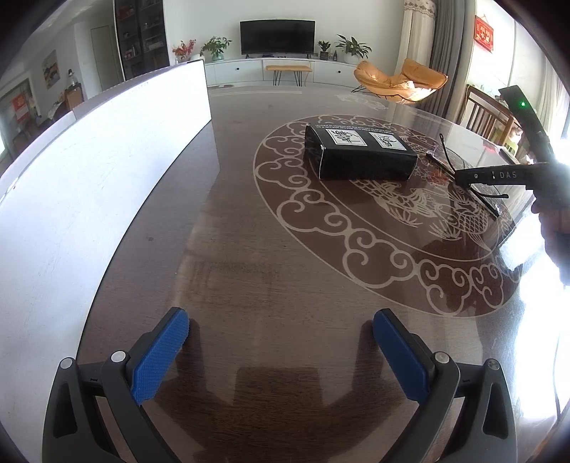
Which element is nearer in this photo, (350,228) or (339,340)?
(339,340)

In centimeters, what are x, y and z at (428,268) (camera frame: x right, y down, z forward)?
(10.8, 1.5, 13.2)

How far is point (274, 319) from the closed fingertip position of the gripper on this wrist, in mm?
17

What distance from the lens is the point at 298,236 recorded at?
14.8cm

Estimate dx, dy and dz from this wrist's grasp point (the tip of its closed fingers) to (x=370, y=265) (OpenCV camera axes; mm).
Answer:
(60, -23, 4)

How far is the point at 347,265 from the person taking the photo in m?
0.14

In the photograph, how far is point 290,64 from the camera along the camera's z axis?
1.86 m

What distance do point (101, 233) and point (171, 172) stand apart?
4.12 inches

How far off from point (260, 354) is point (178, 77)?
26.6 centimetres

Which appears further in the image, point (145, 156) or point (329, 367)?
point (145, 156)

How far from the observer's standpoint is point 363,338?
10.7cm

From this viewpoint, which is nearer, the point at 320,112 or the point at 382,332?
the point at 382,332

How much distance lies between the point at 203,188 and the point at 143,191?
0.188 ft

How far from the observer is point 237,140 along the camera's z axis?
0.762 feet

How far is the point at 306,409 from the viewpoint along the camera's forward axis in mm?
86

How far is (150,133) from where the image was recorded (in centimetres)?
15.4

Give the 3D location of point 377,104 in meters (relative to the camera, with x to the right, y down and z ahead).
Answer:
(0.213, -0.308, 0.366)

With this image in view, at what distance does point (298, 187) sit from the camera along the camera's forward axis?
0.18m

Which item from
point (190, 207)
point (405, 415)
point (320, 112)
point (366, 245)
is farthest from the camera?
point (320, 112)

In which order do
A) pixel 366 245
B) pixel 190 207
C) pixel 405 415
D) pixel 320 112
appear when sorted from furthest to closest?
pixel 320 112 → pixel 190 207 → pixel 366 245 → pixel 405 415

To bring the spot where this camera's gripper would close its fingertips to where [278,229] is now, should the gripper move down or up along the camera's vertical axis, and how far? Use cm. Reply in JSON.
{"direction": "up", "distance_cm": 4.7}

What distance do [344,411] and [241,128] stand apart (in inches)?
12.02

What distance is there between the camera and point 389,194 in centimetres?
17.8

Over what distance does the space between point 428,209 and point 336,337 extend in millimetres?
150

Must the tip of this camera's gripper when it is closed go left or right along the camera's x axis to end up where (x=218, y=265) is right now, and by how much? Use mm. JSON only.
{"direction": "left", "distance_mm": 38}

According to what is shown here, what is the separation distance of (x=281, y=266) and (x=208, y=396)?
3.43 inches

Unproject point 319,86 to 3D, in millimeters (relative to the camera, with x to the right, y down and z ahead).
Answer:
(477, -1912, 2067)
